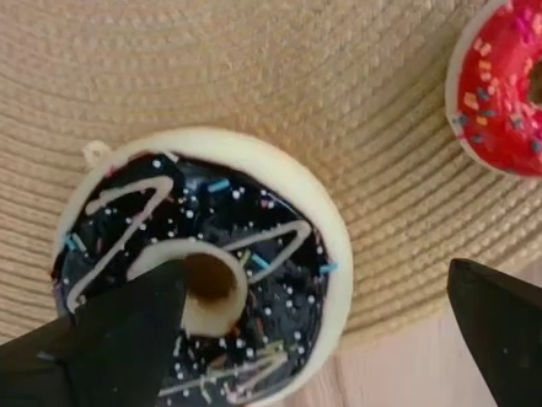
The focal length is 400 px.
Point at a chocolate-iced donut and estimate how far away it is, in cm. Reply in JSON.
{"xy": [197, 197], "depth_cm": 9.4}
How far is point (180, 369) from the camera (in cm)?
10.7
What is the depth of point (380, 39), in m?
0.109
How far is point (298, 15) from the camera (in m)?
0.107
